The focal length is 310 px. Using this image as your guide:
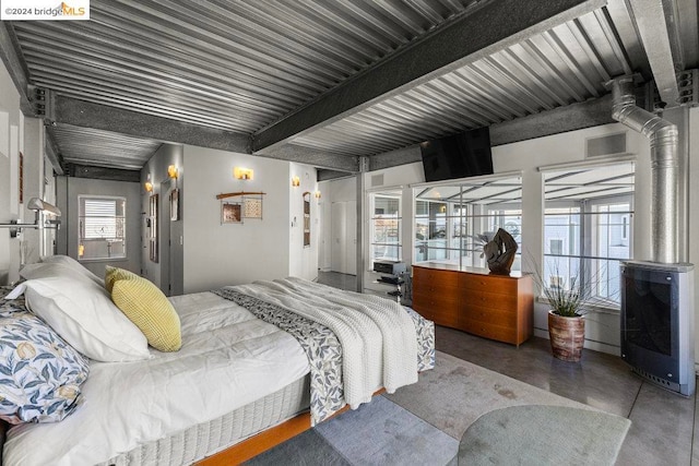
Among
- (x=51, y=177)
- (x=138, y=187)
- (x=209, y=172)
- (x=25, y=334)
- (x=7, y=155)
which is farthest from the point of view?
(x=138, y=187)

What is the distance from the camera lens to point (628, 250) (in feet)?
11.3

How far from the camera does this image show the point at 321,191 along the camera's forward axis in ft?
32.2

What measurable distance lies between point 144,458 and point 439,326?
377 cm

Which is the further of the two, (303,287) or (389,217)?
(389,217)

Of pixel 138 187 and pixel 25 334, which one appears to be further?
pixel 138 187

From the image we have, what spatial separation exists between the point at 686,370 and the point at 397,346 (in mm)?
2467

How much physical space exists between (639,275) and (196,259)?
5.39m

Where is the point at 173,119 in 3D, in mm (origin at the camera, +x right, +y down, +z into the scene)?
(-2385, -1536, 4180)

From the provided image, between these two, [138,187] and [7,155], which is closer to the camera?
[7,155]

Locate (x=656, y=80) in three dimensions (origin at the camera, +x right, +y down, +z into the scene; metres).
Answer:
(2.56, -1.27, 2.57)

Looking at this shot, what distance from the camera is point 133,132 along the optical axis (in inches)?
153

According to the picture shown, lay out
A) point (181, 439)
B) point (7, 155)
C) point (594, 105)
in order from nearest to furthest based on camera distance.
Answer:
point (181, 439), point (7, 155), point (594, 105)

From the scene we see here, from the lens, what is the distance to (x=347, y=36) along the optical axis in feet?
8.02

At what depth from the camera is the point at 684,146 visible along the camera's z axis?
9.70ft

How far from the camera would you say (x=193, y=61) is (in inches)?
109

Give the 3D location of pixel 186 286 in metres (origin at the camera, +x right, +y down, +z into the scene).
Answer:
(-2.46, 0.81, 4.66)

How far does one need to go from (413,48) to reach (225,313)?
2.62 metres

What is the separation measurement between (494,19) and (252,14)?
1.65 metres

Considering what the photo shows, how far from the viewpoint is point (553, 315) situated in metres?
3.30

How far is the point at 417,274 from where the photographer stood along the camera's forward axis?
15.6ft

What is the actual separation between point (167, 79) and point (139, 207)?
623 cm

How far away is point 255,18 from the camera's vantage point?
2225 millimetres
